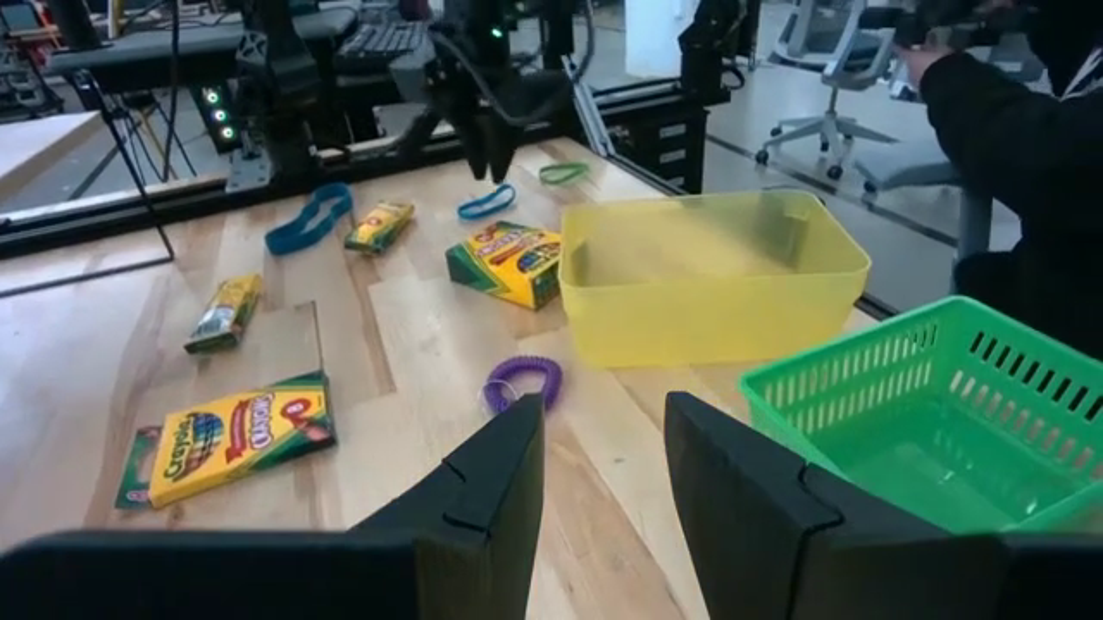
<question>If the green basket at (943, 405) had to be moved to sit on the centre marker, should it go left or right?</question>
<answer>left</answer>
<question>If arms enter from the left and right edges of the photo and the nearer arm always does the grasp, should the left arm take the green basket at (943, 405)?</question>
<answer>no</answer>
